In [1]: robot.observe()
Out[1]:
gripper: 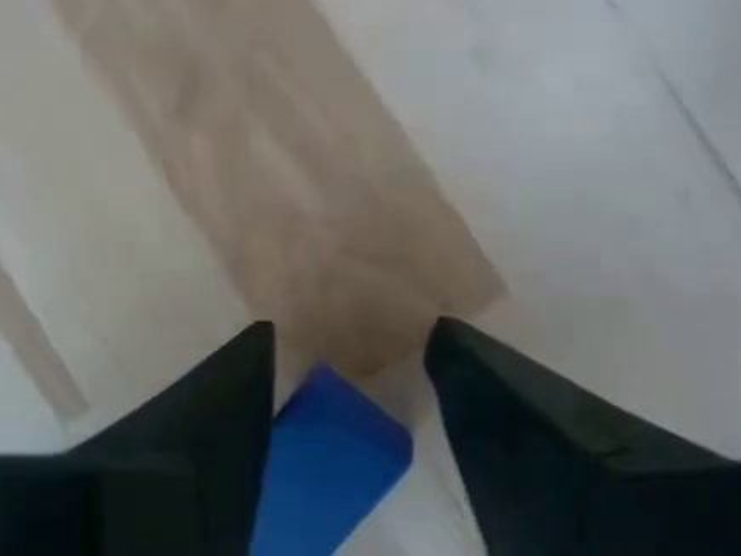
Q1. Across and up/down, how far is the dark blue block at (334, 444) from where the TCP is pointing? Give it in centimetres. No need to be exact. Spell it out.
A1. one centimetre to the left, one centimetre down

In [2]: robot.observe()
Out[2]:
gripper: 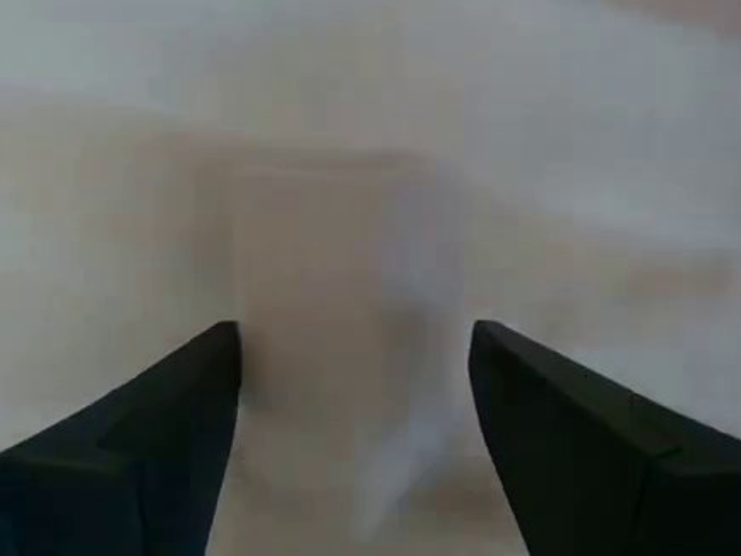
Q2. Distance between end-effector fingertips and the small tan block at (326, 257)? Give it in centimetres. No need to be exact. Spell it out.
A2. two centimetres

